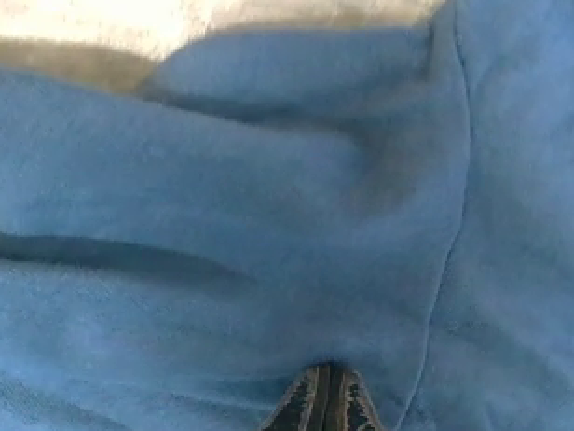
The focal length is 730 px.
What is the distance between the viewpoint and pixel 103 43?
13.0 centimetres

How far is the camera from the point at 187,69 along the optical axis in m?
0.129

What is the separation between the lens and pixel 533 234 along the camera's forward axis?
0.458 feet

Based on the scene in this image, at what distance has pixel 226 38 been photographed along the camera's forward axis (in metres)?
0.129

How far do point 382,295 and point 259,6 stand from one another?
0.187 feet

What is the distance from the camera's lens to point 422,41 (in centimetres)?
13.1

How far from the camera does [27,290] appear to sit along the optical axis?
133mm

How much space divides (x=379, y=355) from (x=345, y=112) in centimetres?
4.8

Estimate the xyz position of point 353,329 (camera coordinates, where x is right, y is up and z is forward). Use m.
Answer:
(0.013, -0.022, 0.142)

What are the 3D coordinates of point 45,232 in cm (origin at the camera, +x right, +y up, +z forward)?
(-4.2, -0.3, 13.3)

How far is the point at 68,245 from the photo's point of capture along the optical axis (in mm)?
135

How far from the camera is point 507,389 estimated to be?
147mm

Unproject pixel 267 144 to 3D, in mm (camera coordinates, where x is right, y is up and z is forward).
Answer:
(-3, 12, 131)

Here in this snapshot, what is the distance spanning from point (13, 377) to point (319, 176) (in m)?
0.069

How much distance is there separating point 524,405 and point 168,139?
0.090 meters

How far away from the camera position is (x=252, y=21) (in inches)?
5.16

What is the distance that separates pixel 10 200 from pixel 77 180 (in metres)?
0.012

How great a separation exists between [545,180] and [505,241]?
0.046ft
